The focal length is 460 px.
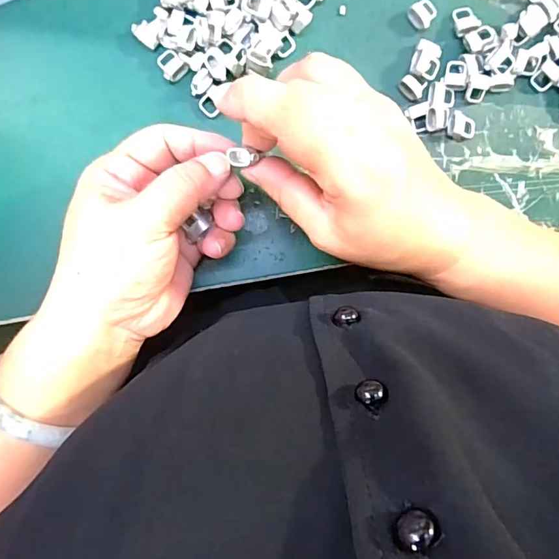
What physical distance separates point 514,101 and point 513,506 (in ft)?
0.84

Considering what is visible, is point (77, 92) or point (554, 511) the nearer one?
point (554, 511)

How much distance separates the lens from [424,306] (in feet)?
0.66

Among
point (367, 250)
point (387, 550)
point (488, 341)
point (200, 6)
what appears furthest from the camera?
point (200, 6)

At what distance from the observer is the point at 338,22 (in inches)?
11.24

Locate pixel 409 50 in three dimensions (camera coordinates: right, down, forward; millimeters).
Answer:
(82, -143, 284)

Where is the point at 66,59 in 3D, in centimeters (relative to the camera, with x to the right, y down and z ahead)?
(-12.6, -13.1, 28.4)

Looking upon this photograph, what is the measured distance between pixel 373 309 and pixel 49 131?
0.729ft

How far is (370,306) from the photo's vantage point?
7.83 inches

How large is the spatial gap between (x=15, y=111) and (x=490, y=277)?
28.4 cm

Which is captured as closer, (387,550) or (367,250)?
(387,550)

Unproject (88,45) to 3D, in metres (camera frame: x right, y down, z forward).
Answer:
(-0.113, -0.139, 0.284)

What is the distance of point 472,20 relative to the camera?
0.918ft

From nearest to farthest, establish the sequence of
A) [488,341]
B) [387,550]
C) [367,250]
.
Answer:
[387,550] < [488,341] < [367,250]

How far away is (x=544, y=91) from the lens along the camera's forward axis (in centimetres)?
28.6

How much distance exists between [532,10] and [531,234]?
0.15m

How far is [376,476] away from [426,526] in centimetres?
2.1

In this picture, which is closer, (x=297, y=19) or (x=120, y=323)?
(x=120, y=323)

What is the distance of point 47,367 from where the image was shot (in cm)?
22.0

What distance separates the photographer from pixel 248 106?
178 mm

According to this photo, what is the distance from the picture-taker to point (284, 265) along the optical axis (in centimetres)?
28.7

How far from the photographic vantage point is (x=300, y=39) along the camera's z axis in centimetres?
28.3

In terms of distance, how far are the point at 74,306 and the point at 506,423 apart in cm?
18.4
